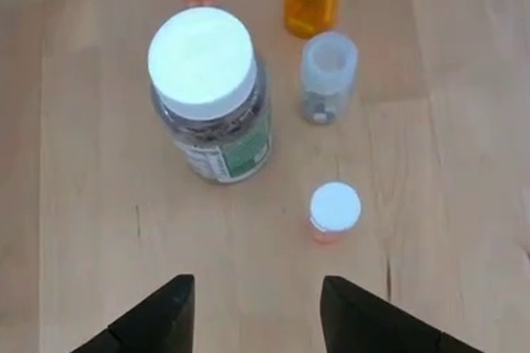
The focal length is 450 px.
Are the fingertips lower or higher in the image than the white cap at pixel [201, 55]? lower
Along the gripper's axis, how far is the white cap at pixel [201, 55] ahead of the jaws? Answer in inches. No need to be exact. ~5in
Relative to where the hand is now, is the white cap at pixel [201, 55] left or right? left
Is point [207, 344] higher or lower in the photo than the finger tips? lower
